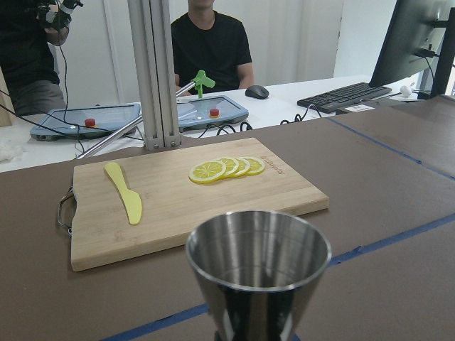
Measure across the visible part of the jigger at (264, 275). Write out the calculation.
Actual size ≈ 3.8 cm
Edges: (195, 275), (320, 275)
Size in pixels = 320 - 195 = 125 px
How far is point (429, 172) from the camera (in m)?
0.555
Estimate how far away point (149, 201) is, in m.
0.447
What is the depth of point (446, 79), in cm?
100.9
